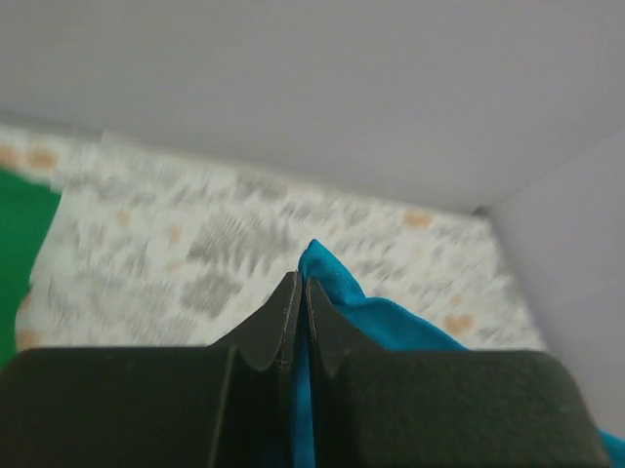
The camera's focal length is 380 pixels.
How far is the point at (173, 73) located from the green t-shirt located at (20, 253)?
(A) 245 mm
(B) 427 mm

A

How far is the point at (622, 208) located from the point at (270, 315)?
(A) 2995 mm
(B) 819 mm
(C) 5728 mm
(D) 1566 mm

B

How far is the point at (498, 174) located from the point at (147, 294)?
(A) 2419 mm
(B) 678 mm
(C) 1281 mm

B

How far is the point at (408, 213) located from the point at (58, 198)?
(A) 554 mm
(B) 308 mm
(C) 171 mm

A

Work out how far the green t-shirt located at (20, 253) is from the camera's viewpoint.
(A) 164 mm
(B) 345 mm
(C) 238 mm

B

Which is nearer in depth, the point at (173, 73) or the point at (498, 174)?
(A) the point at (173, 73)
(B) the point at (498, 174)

A

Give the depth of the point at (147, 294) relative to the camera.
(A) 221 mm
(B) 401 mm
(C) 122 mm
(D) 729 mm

B

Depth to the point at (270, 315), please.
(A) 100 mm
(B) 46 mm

A

